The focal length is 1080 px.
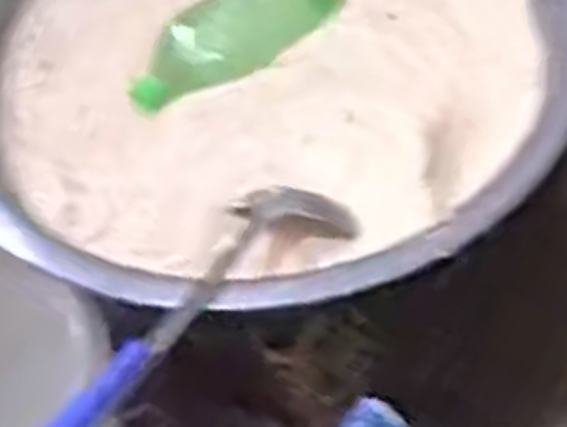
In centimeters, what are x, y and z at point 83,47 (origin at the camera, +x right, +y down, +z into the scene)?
(-17.5, -14.5, 94.9)

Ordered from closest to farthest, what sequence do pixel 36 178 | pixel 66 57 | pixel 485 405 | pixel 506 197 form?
pixel 506 197 → pixel 36 178 → pixel 66 57 → pixel 485 405

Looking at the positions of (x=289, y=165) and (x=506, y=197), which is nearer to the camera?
(x=506, y=197)

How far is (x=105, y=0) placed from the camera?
3.199 feet

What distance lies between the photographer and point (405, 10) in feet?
3.14

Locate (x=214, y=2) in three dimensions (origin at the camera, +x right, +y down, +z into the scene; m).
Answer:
(-0.061, -0.186, 0.949)

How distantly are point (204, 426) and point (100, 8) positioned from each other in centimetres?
37.8

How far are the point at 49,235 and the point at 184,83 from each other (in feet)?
0.57

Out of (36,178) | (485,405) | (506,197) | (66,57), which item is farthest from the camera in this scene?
(485,405)

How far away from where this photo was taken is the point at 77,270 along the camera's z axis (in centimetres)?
80.8

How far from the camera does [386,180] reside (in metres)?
0.85

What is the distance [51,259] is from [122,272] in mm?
53

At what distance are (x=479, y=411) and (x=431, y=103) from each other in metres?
0.33

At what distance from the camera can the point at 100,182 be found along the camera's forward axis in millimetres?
861

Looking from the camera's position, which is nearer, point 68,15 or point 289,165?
point 289,165

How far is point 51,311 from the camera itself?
29.90 inches

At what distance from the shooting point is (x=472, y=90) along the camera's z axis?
89.9cm

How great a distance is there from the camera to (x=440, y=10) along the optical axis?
37.66 inches

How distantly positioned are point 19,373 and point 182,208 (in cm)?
17.2

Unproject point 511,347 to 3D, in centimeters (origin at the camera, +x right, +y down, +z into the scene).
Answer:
(22.1, 12.9, 104.8)

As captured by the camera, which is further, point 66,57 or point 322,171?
point 66,57

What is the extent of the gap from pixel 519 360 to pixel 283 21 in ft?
1.31

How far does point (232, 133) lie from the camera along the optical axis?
34.77 inches
